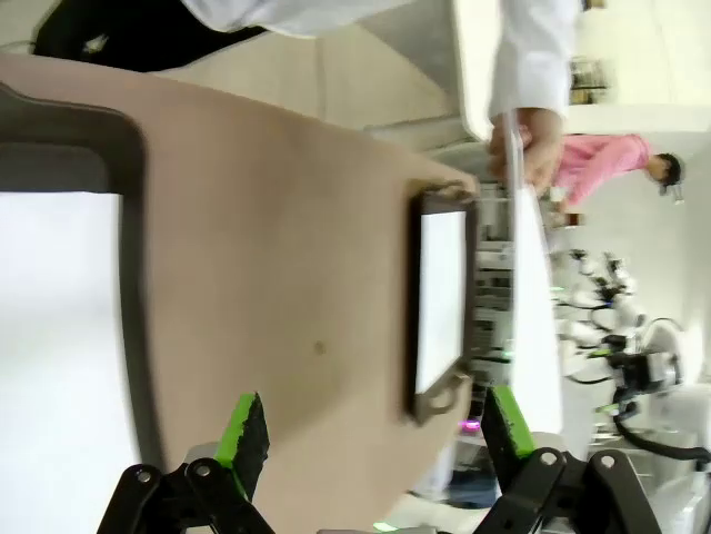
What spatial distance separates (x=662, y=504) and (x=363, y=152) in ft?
2.992

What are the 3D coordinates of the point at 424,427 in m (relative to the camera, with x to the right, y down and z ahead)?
(0.134, 0.297, 0.713)

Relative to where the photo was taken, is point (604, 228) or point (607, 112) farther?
point (604, 228)

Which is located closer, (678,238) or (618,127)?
(618,127)

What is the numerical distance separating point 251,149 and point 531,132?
253mm

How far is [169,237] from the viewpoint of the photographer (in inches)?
10.48

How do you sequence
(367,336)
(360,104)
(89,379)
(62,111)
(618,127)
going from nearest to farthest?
(62,111) < (89,379) < (367,336) < (360,104) < (618,127)

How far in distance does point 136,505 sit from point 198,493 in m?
0.016

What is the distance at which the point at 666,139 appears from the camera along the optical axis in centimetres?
296.5

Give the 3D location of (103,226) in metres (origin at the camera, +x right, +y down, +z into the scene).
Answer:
(-0.157, -0.028, 0.217)

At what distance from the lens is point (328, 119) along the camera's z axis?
72.39 inches

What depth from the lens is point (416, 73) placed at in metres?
2.621

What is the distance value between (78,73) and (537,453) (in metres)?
0.300

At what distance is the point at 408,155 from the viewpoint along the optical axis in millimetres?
577

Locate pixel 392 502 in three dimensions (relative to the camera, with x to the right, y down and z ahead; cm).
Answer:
(6.8, 40.4, 61.9)

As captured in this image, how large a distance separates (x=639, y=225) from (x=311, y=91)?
4.708 m

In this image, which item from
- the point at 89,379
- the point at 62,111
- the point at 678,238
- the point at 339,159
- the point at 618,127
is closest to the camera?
the point at 62,111

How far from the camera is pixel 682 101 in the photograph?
10.410ft

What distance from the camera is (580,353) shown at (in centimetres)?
211.7

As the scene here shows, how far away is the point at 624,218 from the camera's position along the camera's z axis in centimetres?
441.6

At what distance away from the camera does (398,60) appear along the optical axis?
94.33 inches

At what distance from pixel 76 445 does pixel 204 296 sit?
0.491 feet

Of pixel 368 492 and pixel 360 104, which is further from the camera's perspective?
pixel 360 104
